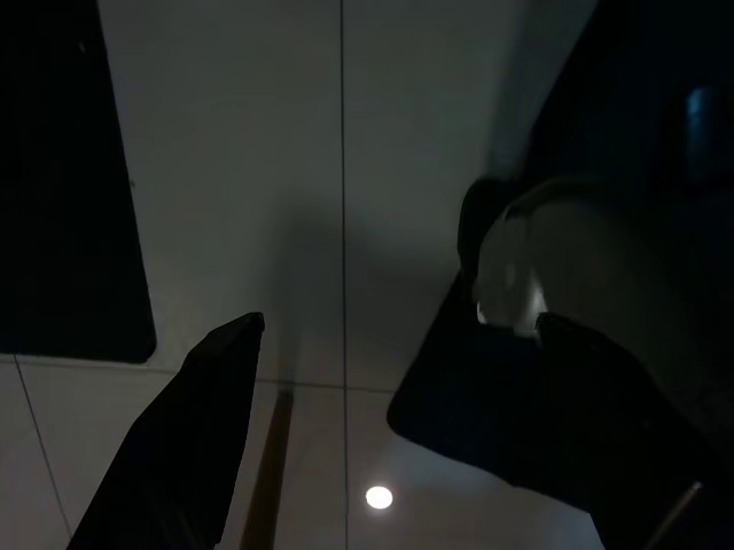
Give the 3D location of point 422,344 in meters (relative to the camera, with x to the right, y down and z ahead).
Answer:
(0.071, 0.107, 0.690)

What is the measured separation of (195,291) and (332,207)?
248 mm

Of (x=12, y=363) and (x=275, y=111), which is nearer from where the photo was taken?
(x=275, y=111)

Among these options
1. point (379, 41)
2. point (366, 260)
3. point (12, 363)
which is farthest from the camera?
point (12, 363)

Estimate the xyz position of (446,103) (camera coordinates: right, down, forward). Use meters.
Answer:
(0.087, -0.202, 0.562)

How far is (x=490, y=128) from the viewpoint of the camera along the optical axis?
56.9cm

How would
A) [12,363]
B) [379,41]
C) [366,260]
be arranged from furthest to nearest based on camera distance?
[12,363]
[366,260]
[379,41]

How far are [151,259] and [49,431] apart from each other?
0.44 meters

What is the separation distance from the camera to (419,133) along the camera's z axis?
22.77 inches

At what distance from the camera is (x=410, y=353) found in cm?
69.9

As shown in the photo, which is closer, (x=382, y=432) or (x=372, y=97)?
(x=372, y=97)

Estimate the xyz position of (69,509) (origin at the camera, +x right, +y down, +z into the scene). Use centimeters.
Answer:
(-60.3, 47.1, 91.5)

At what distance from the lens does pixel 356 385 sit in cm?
72.9

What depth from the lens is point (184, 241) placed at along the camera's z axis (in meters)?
0.66

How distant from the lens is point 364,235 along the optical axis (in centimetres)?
63.4

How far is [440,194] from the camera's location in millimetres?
604

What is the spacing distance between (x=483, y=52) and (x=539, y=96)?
8.4 cm

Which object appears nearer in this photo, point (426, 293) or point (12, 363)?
point (426, 293)

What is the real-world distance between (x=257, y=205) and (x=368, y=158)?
0.539ft

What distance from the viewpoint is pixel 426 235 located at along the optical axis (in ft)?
2.05

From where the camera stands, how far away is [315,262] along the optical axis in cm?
65.6

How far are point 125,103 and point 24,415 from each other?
2.021 feet

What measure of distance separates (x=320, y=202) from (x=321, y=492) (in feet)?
1.72
